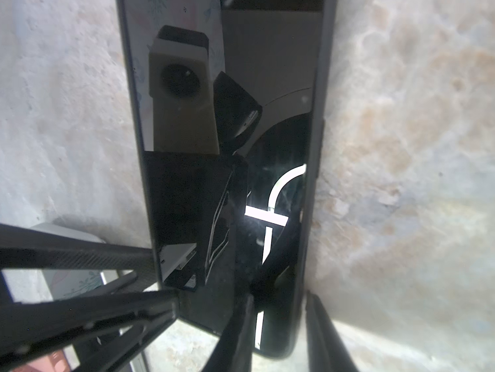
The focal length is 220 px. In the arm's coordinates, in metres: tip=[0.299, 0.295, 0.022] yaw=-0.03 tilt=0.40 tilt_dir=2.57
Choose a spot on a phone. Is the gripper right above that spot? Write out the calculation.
Phone: at (220, 153)
Going straight down, the gripper lands at: (279, 303)
Gap right in the image ≈ -0.024 m
Gap up in the image ≈ 0.059 m
Image right, in the arm's axes = (cos(yaw), sin(yaw)) = (cos(-0.03), sin(-0.03)) = (1.000, -0.030)
Image up, in the arm's axes = (-sin(yaw), cos(yaw)) = (0.030, 1.000)
Move = gap right × image right + gap up × image up = -0.024 × (1.000, -0.030) + 0.059 × (0.030, 1.000) = (-0.022, 0.060) m
Target = tip + move = (0.299, 0.295) + (-0.022, 0.060) = (0.277, 0.355) m
Distance to move = √((-0.022)² + 0.060²) = 0.064 m
Lined up (within 0.02 m)? 0.064 ≥ 0.02, so no
